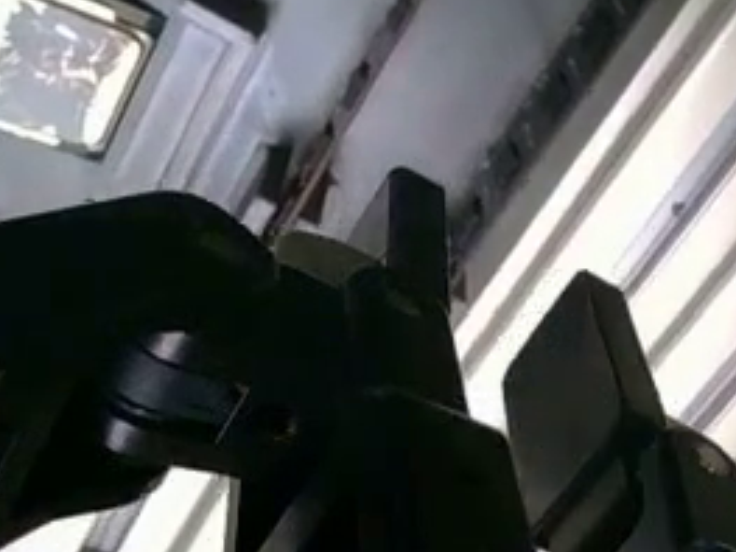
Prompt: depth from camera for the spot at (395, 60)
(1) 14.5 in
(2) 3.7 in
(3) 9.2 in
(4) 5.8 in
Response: (3)

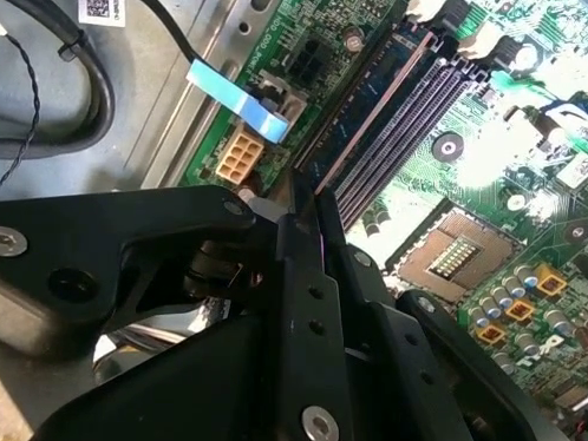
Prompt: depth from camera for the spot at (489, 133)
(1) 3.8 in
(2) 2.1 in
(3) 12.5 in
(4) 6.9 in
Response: (4)

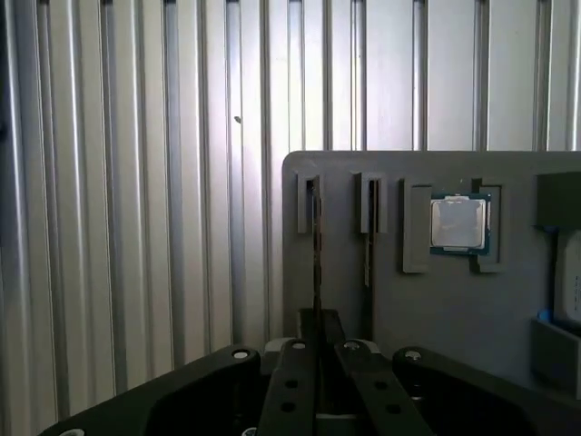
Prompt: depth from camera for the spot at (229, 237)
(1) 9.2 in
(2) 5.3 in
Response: (1)

